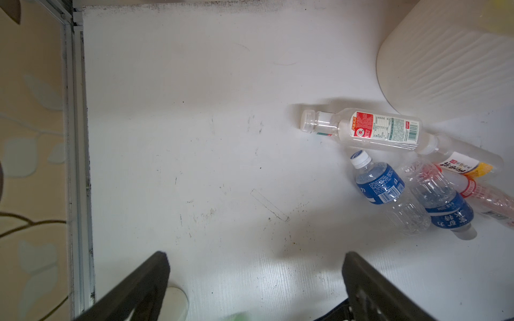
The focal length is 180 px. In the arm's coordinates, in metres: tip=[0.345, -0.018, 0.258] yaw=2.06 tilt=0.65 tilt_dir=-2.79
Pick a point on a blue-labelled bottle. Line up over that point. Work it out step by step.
Blue-labelled bottle: at (381, 184)
Going straight down, the gripper lands at: (241, 214)
Offset right in the picture ≈ 0.238 m
Offset up in the picture ≈ 0.049 m
Picture right, in the arm's axes = (cos(yaw), sin(yaw)) = (cos(2.06), sin(2.06)) = (-0.470, 0.883)
Picture up, in the arm's axes = (-sin(yaw), cos(yaw)) = (-0.883, -0.470)
Move = offset right * picture right + offset up * picture up = 0.238 * (-0.470, 0.883) + 0.049 * (-0.883, -0.470) = (-0.155, 0.187) m
New position = tip + move = (0.345, -0.018) + (-0.155, 0.187) = (0.190, 0.169) m
Length of the move = sqrt((-0.155)^2 + 0.187^2) = 0.243 m
Lined up before moving (within 0.02 m)? 0.243 >= 0.02, so no
